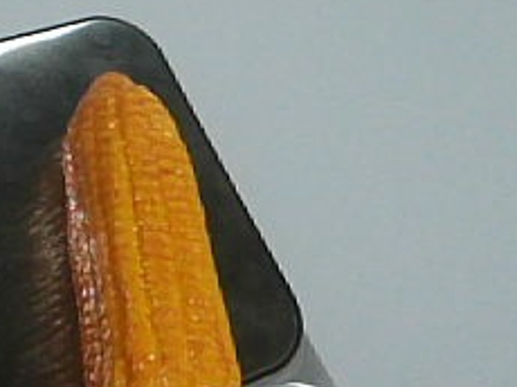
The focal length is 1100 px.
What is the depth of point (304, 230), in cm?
42.5
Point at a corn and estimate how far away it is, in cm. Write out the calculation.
Pixel: (158, 352)
Opposite edges: (78, 297), (216, 279)
Span in the image = sqrt((216 - 78)**2 + (297 - 279)**2) = 139 px
Real span ~ 4.0 cm
Distance = focal length * real span / span in the image = 1100 * 4.0 / 139 = 31.7 cm
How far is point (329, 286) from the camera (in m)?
0.42
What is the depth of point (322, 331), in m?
0.41
